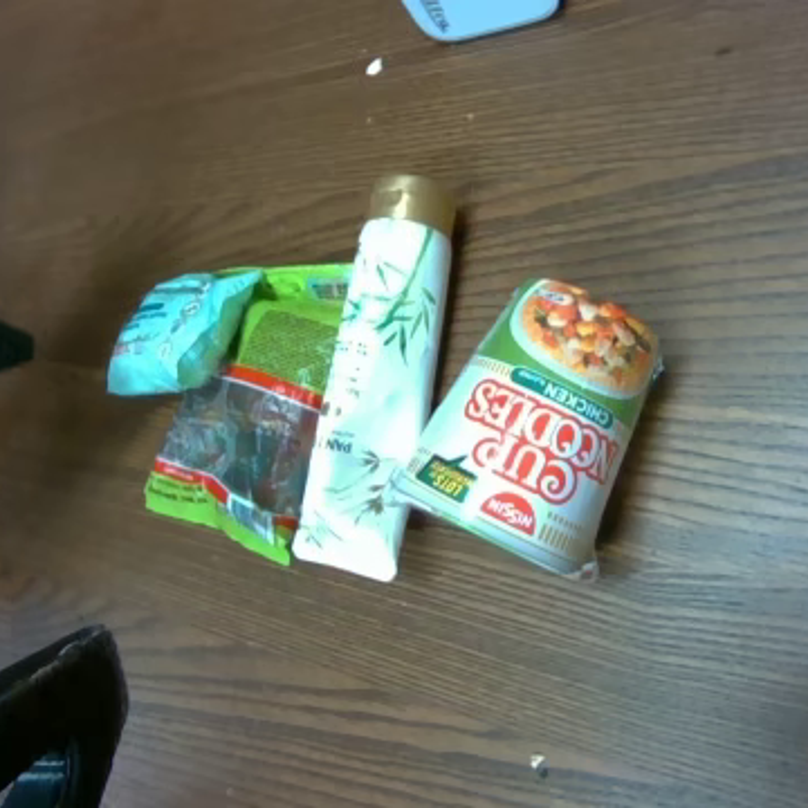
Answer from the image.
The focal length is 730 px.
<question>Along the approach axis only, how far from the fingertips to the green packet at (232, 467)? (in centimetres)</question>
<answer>29.1 centimetres</answer>
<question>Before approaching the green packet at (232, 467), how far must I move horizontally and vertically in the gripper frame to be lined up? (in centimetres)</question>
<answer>left 13.9 centimetres, down 13.7 centimetres</answer>
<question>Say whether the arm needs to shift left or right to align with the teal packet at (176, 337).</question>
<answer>left</answer>
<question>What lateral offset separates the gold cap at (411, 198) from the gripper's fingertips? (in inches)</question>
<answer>left 1.3 inches</answer>
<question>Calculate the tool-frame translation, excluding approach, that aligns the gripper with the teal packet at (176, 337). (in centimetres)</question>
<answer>left 17.3 centimetres, down 7.1 centimetres</answer>
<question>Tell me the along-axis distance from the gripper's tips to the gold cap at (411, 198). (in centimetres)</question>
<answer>31.6 centimetres</answer>
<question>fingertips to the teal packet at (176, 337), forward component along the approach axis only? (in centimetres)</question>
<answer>32.5 centimetres</answer>
